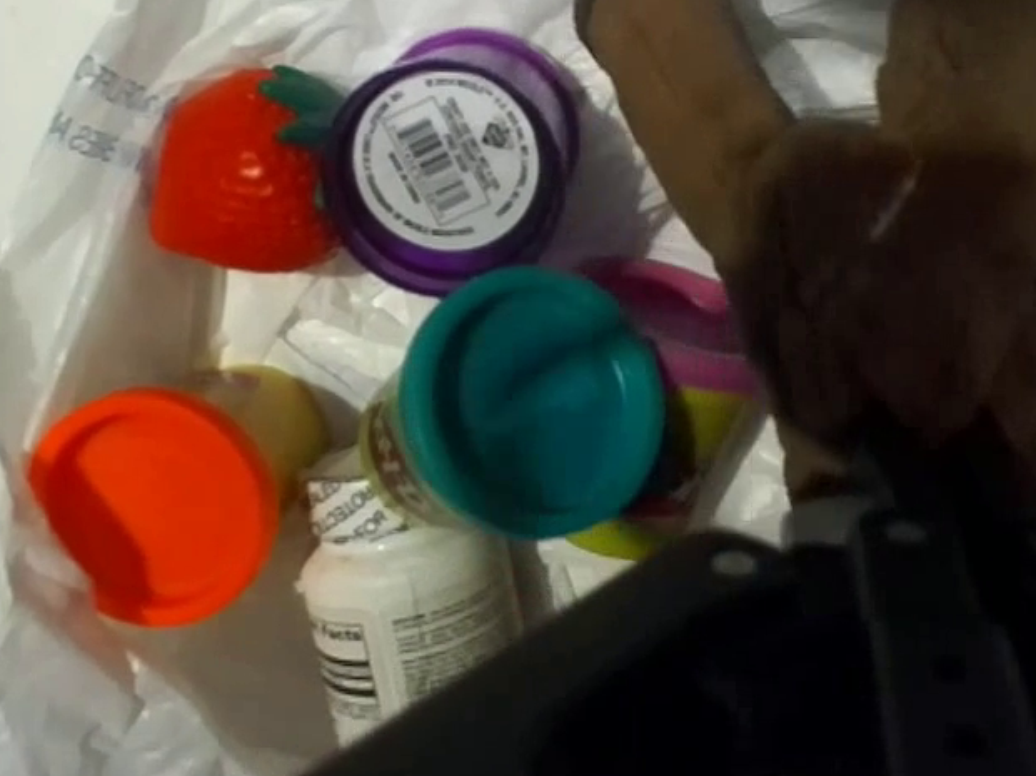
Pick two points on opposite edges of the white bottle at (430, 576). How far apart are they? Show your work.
Actual size: about 4.6 cm
Edges: (307, 608), (509, 557)
Size in the image = sqrt((509 - 307)^2 + (608 - 557)^2) = 208 px
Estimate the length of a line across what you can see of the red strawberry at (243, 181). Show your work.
Actual size: about 4.2 cm
Edges: (241, 269), (246, 70)
Size in the image = sqrt((246 - 241)^2 + (269 - 70)^2) = 199 px
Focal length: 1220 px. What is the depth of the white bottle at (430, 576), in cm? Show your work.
Depth = focal length * actual size / size in the image = 1220 * 4.6 / 208 = 27.0 cm
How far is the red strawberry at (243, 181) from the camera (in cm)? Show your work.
Depth = focal length * actual size / size in the image = 1220 * 4.2 / 199 = 25.7 cm
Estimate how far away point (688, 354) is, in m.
0.25
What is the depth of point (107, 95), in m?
0.26
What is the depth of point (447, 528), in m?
0.27
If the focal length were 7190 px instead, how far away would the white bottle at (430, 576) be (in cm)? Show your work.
Depth = focal length * actual size / size in the image = 7190 * 4.6 / 208 = 159.0 cm
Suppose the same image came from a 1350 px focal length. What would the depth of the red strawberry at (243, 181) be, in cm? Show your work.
Depth = focal length * actual size / size in the image = 1350 * 4.2 / 199 = 28.5 cm
